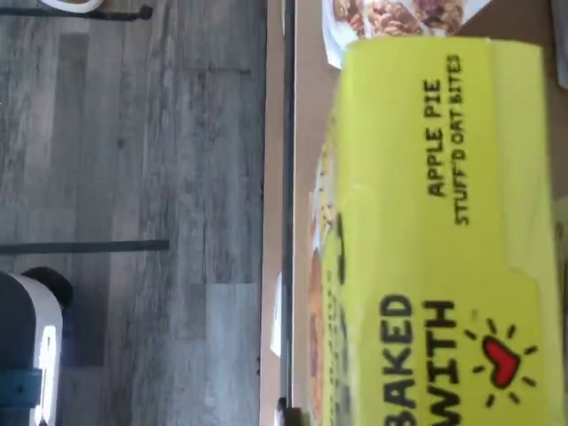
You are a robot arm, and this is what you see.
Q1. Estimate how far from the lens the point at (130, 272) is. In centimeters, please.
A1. about 96.6 cm

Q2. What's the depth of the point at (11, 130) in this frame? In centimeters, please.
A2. about 100.1 cm

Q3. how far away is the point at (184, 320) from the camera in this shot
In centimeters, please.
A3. about 95.7 cm

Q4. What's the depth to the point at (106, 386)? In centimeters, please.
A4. about 92.4 cm

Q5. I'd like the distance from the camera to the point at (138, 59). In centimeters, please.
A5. about 105.1 cm

